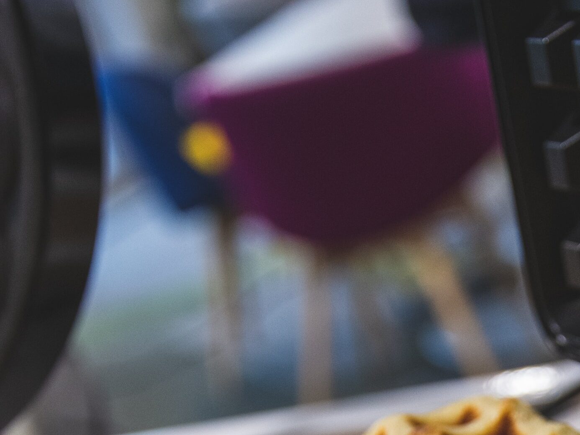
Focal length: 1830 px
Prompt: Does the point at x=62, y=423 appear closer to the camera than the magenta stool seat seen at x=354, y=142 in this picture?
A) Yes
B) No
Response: A

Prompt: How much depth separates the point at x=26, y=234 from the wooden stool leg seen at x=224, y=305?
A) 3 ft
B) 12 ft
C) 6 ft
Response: C

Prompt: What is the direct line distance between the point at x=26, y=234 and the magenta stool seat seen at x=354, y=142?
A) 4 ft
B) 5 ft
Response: B

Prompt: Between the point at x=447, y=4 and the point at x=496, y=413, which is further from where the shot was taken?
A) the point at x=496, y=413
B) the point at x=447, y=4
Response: B

